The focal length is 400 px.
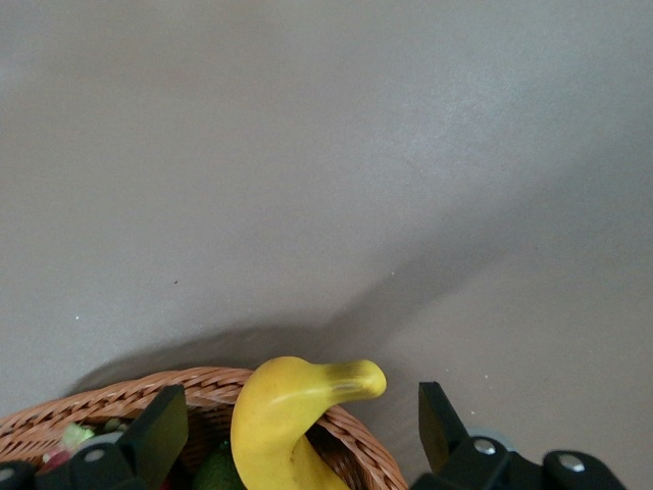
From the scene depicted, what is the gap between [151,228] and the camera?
0.30 metres

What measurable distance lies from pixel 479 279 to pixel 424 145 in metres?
0.11

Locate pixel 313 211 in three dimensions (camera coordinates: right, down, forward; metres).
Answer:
(-0.011, -0.026, 0.295)

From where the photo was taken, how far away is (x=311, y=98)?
0.29m

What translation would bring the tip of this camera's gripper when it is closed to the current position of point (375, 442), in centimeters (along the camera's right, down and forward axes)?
(3.9, 5.6, 6.9)

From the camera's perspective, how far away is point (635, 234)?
11.25 inches

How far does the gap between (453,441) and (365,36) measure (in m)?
0.28

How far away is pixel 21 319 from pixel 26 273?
3.7cm

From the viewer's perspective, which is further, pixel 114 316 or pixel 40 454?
pixel 114 316

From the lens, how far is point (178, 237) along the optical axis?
30.0 centimetres

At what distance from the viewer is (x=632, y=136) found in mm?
283

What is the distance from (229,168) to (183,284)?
9.5 centimetres

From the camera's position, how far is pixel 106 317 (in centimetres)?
30.5

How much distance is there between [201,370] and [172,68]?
0.721ft

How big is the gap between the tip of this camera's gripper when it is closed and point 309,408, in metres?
0.03

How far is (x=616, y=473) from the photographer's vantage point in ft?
0.96

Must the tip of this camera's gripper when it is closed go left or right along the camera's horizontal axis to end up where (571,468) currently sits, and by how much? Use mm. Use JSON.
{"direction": "right", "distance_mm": 68}

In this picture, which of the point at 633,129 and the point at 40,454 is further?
the point at 633,129

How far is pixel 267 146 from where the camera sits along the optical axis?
295 mm

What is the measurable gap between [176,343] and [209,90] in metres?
0.19

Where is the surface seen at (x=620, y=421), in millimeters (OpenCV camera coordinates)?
(217, 130, 291)

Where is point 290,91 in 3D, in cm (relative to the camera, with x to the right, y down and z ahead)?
(-2.9, -11.5, 29.2)

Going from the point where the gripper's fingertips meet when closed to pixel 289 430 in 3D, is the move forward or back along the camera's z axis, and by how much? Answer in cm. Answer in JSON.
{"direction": "forward", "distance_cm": 2.6}

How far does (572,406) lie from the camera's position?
0.29 m

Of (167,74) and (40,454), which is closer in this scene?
(40,454)
